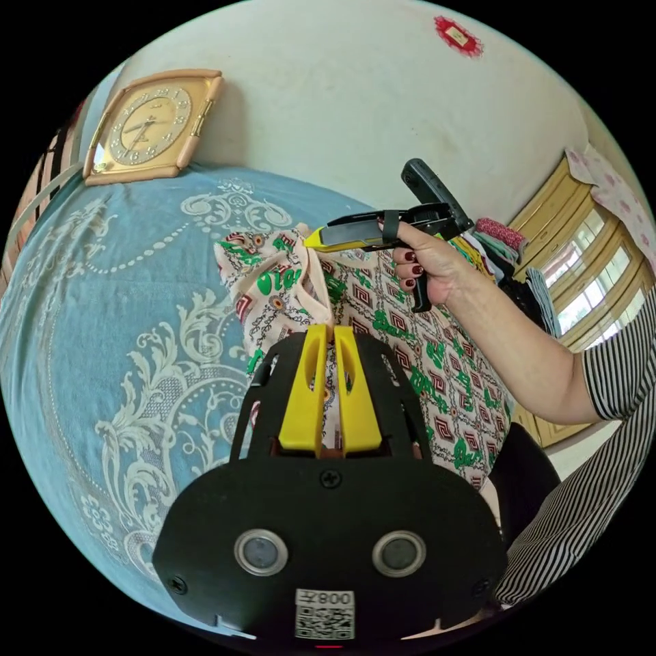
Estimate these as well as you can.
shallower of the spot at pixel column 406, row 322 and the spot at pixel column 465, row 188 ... spot at pixel column 406, row 322
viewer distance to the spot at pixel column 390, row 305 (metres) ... 0.41
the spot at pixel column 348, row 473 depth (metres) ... 0.05
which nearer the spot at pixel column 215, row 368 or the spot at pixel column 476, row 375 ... spot at pixel column 215, row 368
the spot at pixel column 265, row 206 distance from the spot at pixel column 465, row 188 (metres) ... 1.22
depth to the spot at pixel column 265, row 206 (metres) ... 0.41
